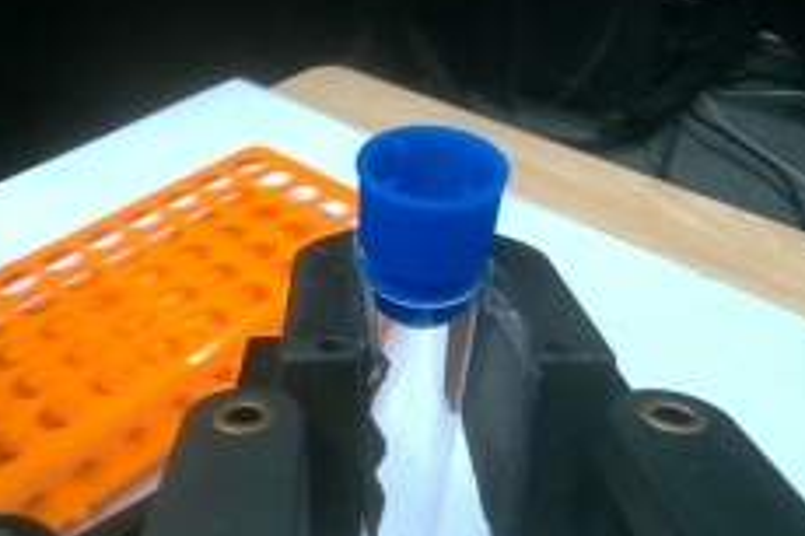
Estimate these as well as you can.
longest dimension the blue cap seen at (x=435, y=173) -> At its longest, the blue cap seen at (x=435, y=173) measures roughly 0.019 m.
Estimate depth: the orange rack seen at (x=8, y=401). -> The range from the camera to the orange rack seen at (x=8, y=401) is 0.288 m.
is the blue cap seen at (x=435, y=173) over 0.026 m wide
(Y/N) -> N.
